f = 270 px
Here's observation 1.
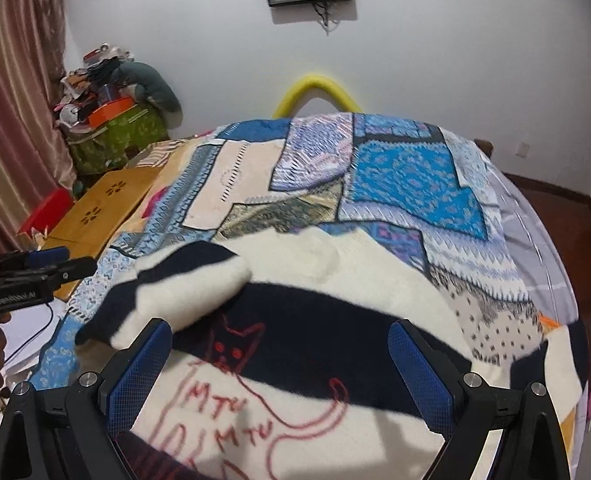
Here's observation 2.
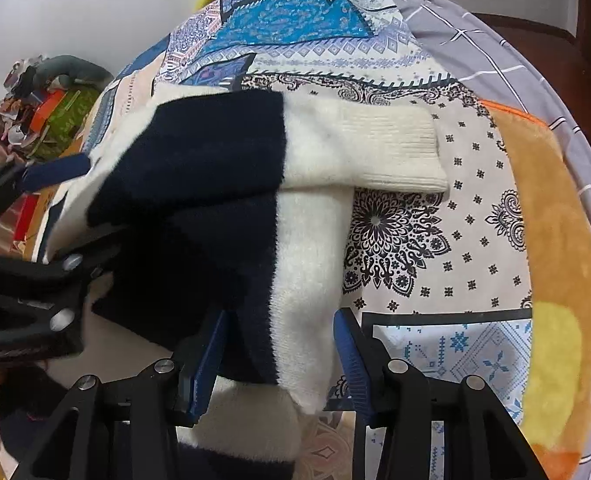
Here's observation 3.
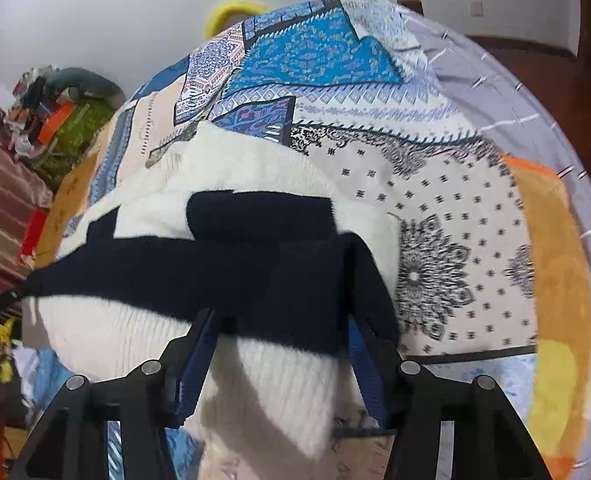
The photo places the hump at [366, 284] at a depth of 5 inches.
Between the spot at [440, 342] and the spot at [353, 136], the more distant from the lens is the spot at [353, 136].
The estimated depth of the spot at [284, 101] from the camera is 11 inches.
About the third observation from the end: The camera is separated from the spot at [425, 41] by 38 inches.
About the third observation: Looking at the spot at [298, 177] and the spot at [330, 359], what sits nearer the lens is the spot at [330, 359].
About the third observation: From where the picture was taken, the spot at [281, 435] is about 4 inches away.
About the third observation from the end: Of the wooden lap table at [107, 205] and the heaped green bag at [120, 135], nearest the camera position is the wooden lap table.
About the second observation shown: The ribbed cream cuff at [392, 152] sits 7 inches from the camera.
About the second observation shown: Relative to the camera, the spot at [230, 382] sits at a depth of 4 inches.
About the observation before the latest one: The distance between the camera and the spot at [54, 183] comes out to 5 inches.
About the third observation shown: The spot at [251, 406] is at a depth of 4 inches.
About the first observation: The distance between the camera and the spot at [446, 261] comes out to 13 inches.
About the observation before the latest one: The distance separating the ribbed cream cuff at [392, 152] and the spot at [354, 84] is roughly 4 inches.
